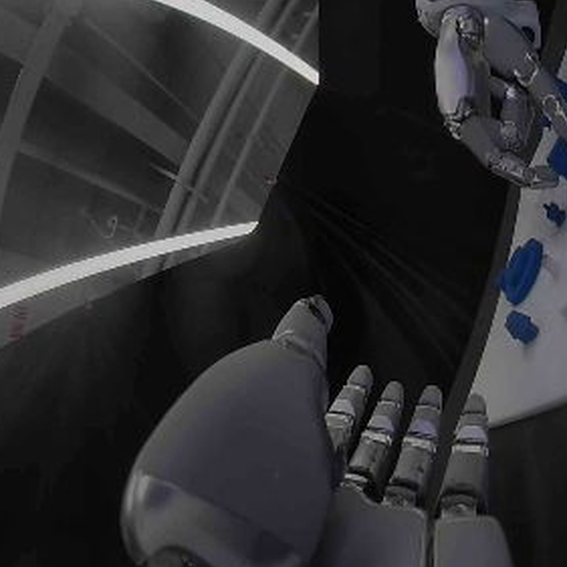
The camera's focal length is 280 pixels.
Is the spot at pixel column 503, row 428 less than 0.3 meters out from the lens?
Yes

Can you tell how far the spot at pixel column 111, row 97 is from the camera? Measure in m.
1.71 meters

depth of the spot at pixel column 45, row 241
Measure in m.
1.92 meters

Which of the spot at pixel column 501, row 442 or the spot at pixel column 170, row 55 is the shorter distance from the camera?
The spot at pixel column 501, row 442

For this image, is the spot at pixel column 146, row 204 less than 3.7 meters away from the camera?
Yes

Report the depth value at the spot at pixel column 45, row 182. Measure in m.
1.75 meters

